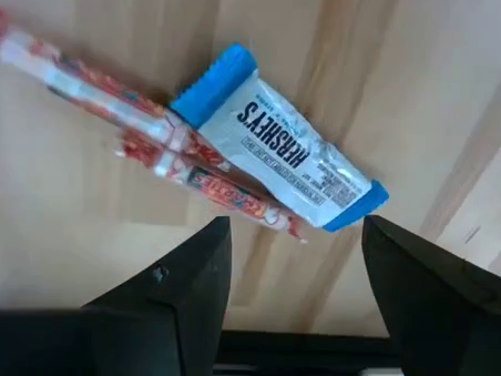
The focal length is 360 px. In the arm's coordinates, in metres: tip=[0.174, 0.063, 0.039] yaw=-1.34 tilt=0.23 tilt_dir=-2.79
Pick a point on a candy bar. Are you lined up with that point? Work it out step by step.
Candy bar: pixel (275, 153)
Going straight down, the gripper lands at: (298, 168)
Gap right in the picture ≈ -0.009 m
Gap up in the picture ≈ 0.007 m
Picture right, in the arm's axes = (cos(yaw), sin(yaw)) = (cos(-1.34), sin(-1.34)) = (0.229, -0.973)
Picture up, in the arm's axes = (-sin(yaw), cos(yaw)) = (0.973, 0.229)
Move = gap right × picture right + gap up × picture up = -0.009 × (0.229, -0.973) + 0.007 × (0.973, 0.229) = (0.005, 0.010) m
New position = tip + move = (0.174, 0.063) + (0.005, 0.010) = (0.179, 0.073) m
Distance to move = √(0.005² + 0.010²) = 0.011 m
Lined up (within 0.02 m)? 0.011 < 0.02, so yes
